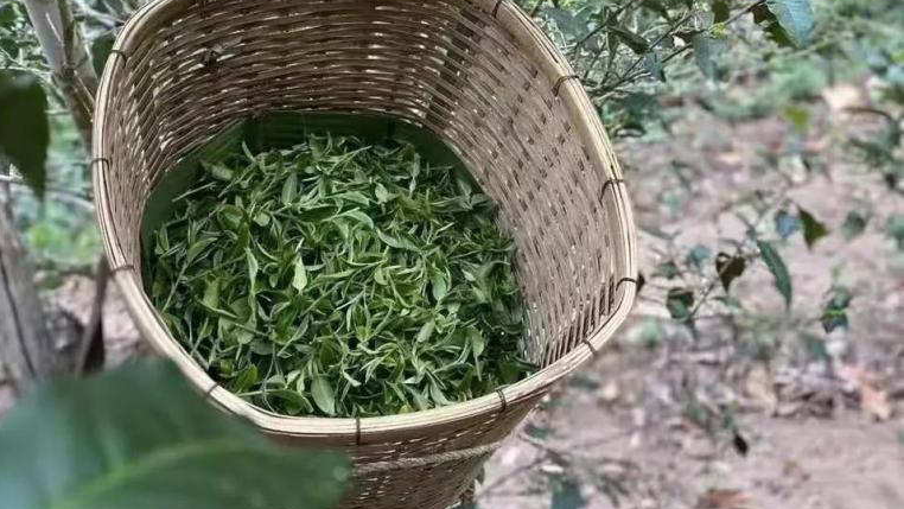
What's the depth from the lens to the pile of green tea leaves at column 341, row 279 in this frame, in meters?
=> 0.926 meters
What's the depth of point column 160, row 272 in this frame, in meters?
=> 0.900 meters
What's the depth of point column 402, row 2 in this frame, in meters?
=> 0.936 meters
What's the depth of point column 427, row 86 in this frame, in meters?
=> 0.995 meters
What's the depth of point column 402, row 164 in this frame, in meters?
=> 1.011 meters
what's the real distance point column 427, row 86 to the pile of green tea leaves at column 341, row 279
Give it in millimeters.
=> 148 millimeters
